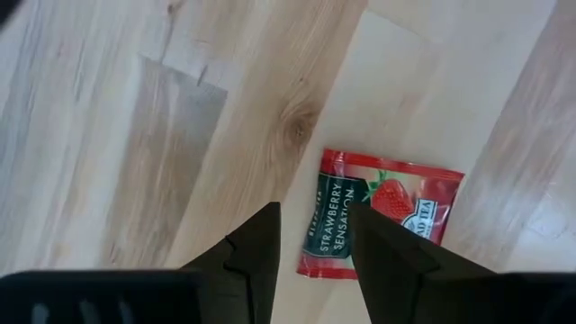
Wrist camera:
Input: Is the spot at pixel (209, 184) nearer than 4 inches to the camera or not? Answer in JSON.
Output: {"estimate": false}
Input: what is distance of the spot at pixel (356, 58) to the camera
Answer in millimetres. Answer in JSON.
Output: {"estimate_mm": 137}
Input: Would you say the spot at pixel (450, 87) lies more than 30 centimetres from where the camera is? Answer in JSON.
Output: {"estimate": false}
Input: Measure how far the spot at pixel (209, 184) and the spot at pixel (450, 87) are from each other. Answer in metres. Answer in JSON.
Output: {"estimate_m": 0.128}
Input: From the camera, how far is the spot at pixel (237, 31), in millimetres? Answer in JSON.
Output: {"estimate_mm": 130}
